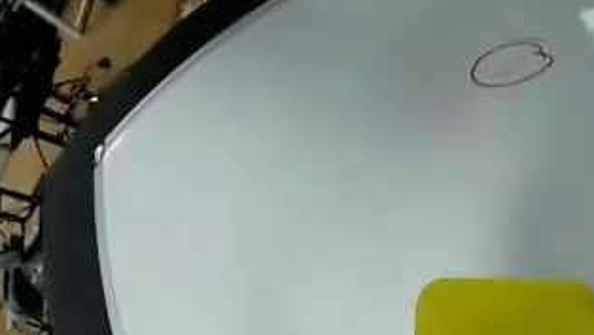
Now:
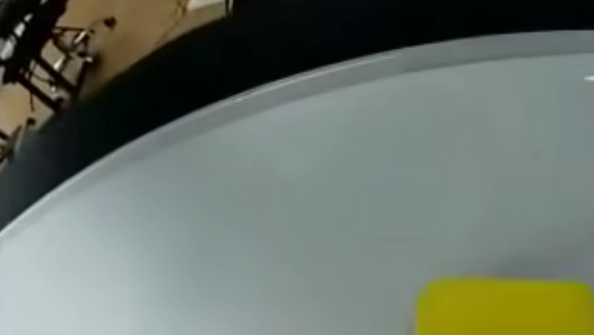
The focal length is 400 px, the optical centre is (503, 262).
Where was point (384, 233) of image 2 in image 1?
out of view
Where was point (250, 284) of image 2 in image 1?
[425, 11]
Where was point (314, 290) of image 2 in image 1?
[470, 3]
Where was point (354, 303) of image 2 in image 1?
[496, 3]
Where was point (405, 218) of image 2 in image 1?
out of view
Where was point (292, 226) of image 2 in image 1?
out of view
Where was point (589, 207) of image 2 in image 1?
out of view
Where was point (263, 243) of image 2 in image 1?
out of view
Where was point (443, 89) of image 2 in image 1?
out of view
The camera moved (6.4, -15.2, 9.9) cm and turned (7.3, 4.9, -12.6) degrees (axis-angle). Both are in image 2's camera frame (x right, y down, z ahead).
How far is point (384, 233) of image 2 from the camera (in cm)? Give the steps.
In image 1: out of view, so can't triangulate
Depth ~ 14.5 cm
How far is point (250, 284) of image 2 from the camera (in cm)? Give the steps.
In image 1: (425, 11)
Lens distortion: too large to triangulate
Depth ~ 13.5 cm
